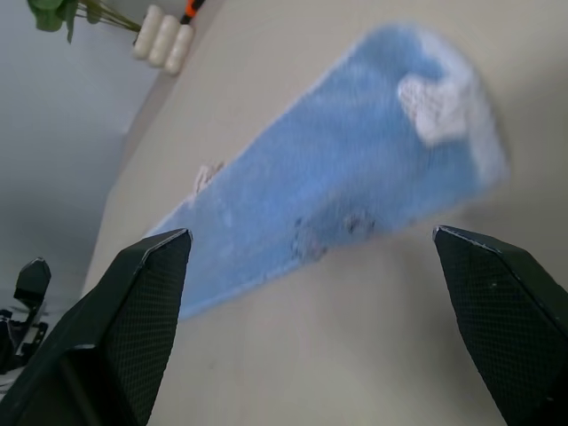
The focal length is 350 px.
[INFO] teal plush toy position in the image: No teal plush toy in view.
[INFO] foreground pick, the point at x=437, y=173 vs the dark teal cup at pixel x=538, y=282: Dark teal cup not visible.
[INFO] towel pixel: x=355, y=177
